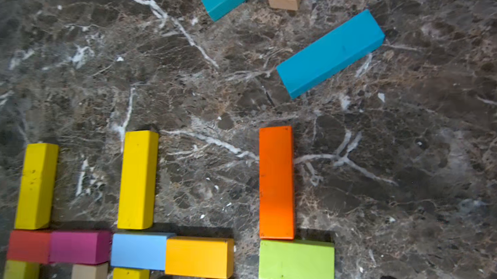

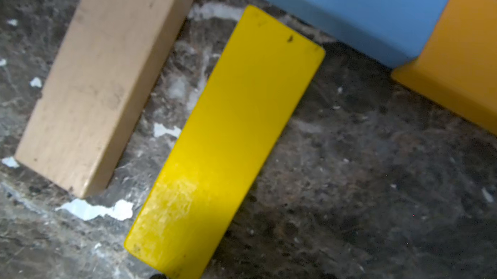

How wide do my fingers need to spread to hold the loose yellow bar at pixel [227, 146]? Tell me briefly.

My estimate is 29 mm.

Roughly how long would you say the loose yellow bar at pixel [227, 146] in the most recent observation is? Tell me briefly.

My estimate is 89 mm.

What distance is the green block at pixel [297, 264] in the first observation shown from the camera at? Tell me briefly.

Looks like 180 mm.

